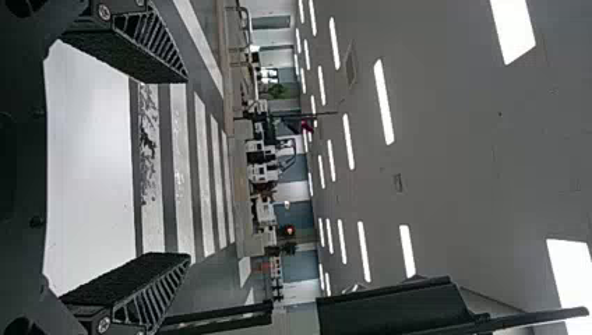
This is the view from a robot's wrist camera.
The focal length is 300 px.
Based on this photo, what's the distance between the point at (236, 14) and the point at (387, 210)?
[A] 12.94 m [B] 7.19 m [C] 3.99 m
B

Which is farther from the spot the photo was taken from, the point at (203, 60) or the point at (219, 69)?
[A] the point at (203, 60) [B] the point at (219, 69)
B

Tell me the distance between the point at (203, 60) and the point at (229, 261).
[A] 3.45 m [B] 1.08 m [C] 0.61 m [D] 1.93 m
A

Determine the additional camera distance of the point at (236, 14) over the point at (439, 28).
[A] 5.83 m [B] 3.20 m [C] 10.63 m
A

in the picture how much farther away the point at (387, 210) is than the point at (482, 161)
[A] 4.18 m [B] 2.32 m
B

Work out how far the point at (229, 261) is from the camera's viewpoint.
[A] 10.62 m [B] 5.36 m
B

